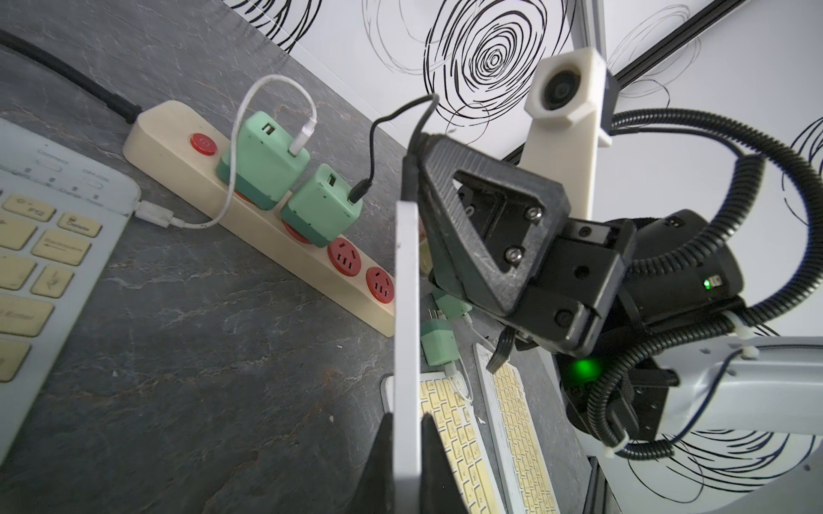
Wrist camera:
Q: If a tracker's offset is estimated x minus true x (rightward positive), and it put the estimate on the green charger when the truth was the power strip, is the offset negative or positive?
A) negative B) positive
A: B)
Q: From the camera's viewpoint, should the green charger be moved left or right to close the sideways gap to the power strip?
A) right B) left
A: B)
